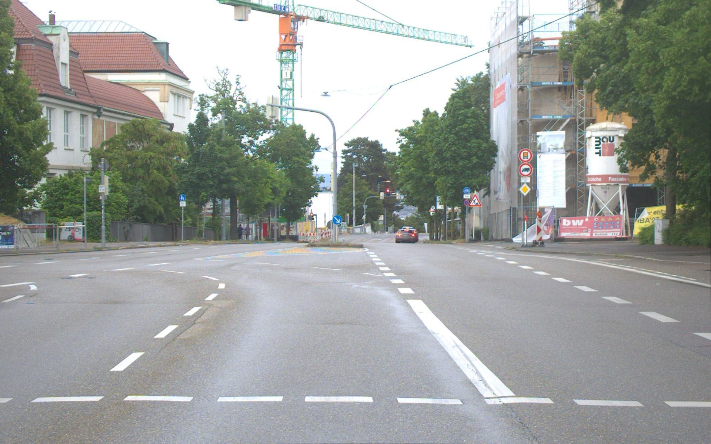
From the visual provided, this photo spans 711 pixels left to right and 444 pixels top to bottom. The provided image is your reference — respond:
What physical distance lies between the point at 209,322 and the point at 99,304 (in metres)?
3.95

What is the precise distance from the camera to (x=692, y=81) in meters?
38.0

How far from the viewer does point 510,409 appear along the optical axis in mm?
9640

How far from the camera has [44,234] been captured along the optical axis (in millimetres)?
54192

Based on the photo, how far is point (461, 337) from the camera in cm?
1473

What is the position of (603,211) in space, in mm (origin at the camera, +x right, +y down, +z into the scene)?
(14326, -331, 72604)

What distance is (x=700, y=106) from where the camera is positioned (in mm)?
38451

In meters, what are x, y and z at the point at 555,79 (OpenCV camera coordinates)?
(12.27, -8.33, 77.12)

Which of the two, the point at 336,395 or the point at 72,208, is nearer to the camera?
the point at 336,395

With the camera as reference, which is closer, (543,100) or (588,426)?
(588,426)

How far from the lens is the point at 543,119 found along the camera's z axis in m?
78.2

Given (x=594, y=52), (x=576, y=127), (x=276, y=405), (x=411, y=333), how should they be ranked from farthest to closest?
(x=576, y=127), (x=594, y=52), (x=411, y=333), (x=276, y=405)

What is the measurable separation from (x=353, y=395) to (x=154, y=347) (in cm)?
418

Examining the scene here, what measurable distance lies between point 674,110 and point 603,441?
32014 mm

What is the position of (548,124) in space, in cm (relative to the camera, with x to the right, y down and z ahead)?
(1196, -569, 7772)

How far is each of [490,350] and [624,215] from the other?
193 feet

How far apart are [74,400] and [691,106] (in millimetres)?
31731

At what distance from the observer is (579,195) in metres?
76.4

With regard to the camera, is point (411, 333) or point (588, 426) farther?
point (411, 333)

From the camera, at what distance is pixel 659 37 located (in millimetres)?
40022

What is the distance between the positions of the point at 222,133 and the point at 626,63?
113 feet

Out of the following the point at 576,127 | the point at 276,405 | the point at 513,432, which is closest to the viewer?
the point at 513,432

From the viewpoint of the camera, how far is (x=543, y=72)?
7792cm
